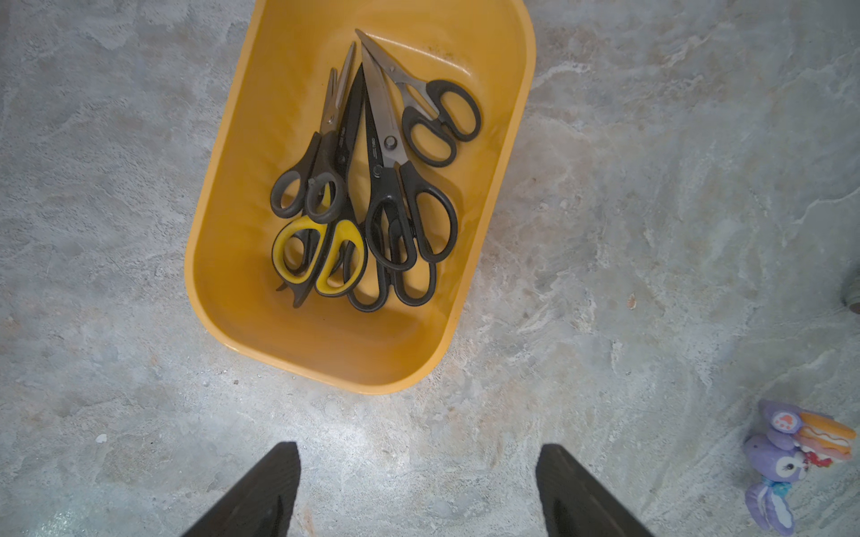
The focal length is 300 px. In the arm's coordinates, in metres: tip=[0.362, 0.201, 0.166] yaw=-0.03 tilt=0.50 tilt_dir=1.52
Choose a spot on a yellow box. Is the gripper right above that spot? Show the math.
Yellow box: pixel (461, 41)
Where the gripper would land: (417, 379)
Offset right in the picture: about 0.033 m
Offset up in the picture: about 0.228 m
Picture right, in the arm's axes = (cos(yaw), sin(yaw)) = (cos(-0.03), sin(-0.03)) = (1.000, -0.030)
Picture up, in the arm's axes = (-sin(yaw), cos(yaw)) = (0.030, 1.000)
Move = offset right * picture right + offset up * picture up = 0.033 * (1.000, -0.030) + 0.228 * (0.030, 1.000) = (0.040, 0.227) m
Target = tip + move = (0.362, 0.201) + (0.040, 0.227) = (0.402, 0.428) m
Distance to move = sqrt(0.040^2 + 0.227^2) = 0.230 m
Lined up (within 0.02 m)? 0.230 >= 0.02, so no
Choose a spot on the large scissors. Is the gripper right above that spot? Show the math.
Large scissors: pixel (431, 90)
Where the gripper would land: (417, 379)
Offset right in the picture: about 0.010 m
Offset up in the picture: about 0.198 m
Picture right, in the arm's axes = (cos(yaw), sin(yaw)) = (cos(-0.03), sin(-0.03)) = (1.000, -0.030)
Picture up, in the arm's axes = (-sin(yaw), cos(yaw)) = (0.030, 1.000)
Move = offset right * picture right + offset up * picture up = 0.010 * (1.000, -0.030) + 0.198 * (0.030, 1.000) = (0.016, 0.198) m
Target = tip + move = (0.362, 0.201) + (0.016, 0.198) = (0.378, 0.399) m
Distance to move = sqrt(0.016^2 + 0.198^2) = 0.199 m
Lined up (within 0.02 m)? 0.199 >= 0.02, so no
